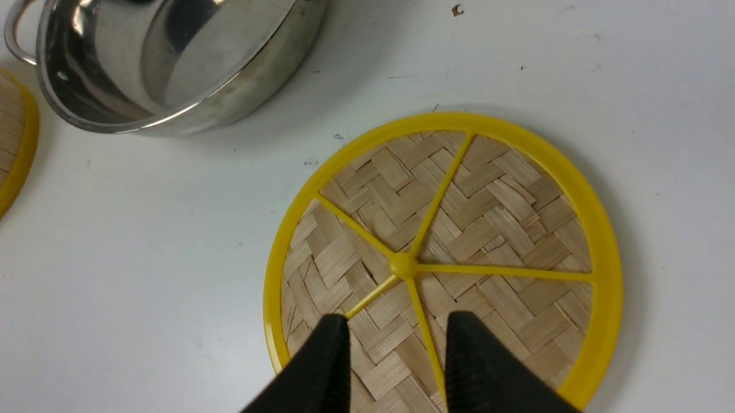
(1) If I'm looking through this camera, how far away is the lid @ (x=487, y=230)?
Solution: 12.1in
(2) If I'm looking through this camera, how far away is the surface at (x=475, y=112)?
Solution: 13.8in
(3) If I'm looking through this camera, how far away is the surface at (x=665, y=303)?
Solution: 10.9in
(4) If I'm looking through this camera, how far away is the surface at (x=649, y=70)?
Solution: 12.3in
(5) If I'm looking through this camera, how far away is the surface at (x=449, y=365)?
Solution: 4.3in
